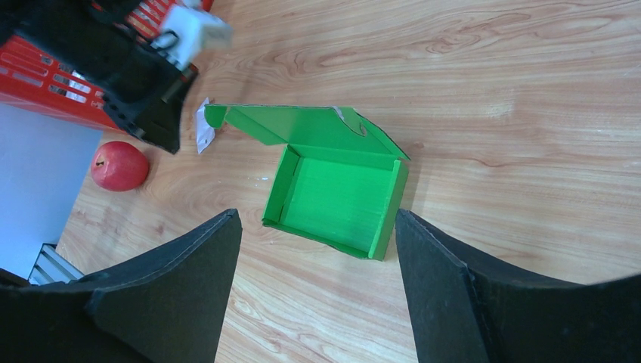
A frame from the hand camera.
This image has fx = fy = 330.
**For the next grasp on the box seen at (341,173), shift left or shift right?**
right

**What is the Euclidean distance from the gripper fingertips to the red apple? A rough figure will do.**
~44 cm

